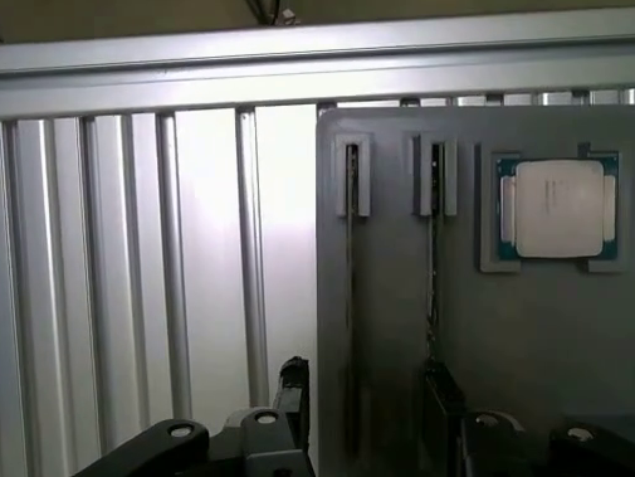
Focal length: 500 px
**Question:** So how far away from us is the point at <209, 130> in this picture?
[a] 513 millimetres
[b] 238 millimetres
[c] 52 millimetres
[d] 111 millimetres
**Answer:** [b] 238 millimetres

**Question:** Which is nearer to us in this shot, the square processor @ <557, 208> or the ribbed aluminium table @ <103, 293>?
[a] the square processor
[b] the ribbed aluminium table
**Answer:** [a] the square processor

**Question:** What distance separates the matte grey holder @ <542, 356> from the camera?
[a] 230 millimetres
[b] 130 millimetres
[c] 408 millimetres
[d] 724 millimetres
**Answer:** [a] 230 millimetres

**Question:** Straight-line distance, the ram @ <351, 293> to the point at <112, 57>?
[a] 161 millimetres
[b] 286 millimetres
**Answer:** [a] 161 millimetres

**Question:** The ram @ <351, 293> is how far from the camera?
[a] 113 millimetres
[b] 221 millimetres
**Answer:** [b] 221 millimetres

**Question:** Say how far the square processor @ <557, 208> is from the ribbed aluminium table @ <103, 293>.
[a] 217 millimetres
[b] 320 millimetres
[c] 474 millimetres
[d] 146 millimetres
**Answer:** [a] 217 millimetres

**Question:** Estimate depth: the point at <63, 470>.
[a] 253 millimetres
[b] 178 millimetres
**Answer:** [a] 253 millimetres

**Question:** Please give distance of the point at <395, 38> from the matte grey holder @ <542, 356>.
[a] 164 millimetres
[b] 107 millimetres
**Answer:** [a] 164 millimetres

